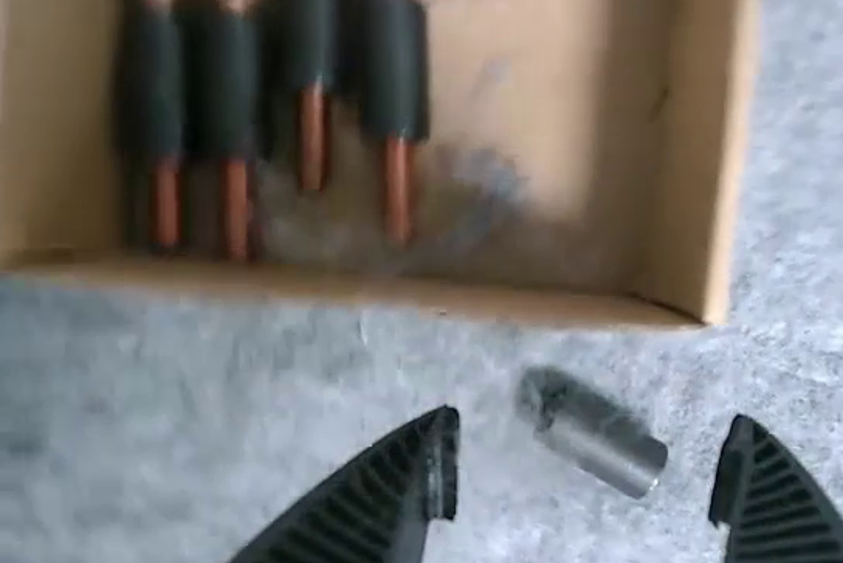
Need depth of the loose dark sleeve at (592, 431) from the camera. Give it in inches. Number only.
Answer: 7.4
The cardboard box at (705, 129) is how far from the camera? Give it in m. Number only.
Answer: 0.165
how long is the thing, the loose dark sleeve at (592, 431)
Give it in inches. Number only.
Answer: 1.8
